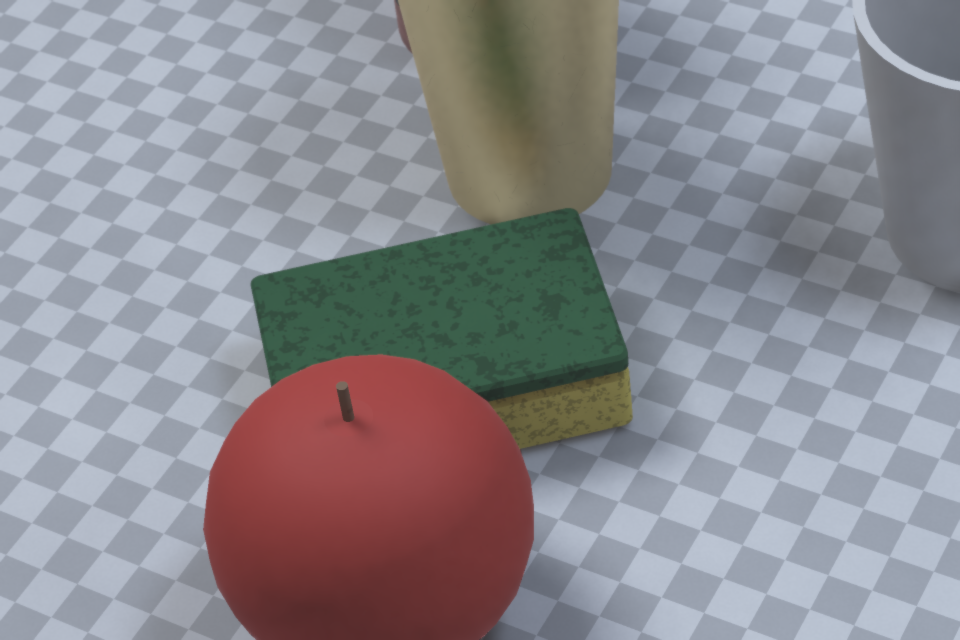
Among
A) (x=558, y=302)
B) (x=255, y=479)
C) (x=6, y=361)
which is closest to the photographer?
(x=255, y=479)

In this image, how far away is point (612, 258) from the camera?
2.018ft

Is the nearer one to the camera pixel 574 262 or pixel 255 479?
pixel 255 479

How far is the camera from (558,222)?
58.8 centimetres

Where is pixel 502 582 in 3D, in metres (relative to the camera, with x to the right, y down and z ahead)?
(0.005, 0.057, 0.500)

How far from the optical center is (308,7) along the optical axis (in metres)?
0.702

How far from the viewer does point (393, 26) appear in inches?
27.23

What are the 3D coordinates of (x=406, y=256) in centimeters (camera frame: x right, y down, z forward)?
(-1.9, -1.6, 58.5)

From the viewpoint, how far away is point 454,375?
0.555 m

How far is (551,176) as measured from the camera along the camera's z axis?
2.005ft

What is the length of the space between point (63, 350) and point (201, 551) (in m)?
0.082

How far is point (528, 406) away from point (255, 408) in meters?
0.079

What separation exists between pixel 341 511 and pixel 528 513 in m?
0.047

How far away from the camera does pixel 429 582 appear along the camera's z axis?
0.486m

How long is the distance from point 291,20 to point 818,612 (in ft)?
0.876

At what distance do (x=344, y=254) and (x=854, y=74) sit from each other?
15.5 centimetres

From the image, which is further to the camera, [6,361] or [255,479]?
[6,361]

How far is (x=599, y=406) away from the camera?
1.853 ft

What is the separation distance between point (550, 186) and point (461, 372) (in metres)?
0.079

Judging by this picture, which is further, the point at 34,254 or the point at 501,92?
the point at 34,254

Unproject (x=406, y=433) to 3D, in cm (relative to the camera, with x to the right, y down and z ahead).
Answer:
(-1.6, 2.4, 49.1)

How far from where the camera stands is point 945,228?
57.6 centimetres

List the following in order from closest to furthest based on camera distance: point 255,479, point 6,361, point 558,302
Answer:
point 255,479
point 558,302
point 6,361
